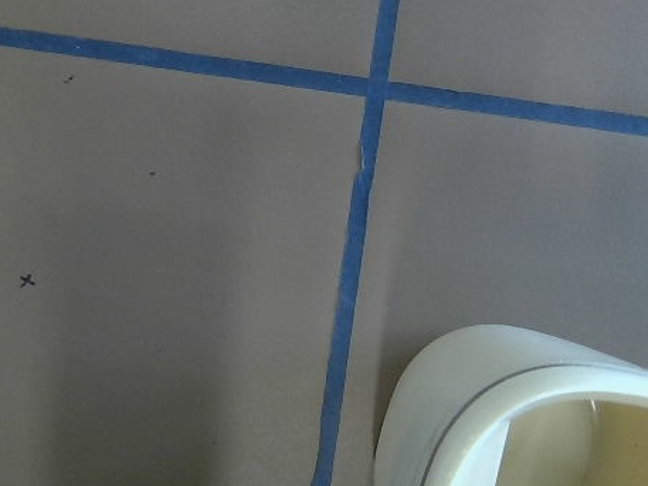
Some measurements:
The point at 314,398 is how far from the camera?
Approximately 34.5 centimetres.

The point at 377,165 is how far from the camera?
Approximately 34.2 centimetres.

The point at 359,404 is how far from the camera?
Approximately 34.7 centimetres.

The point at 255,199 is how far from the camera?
Approximately 34.0 centimetres.

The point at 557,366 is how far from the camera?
Approximately 22.2 centimetres.

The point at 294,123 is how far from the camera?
Approximately 33.9 centimetres.

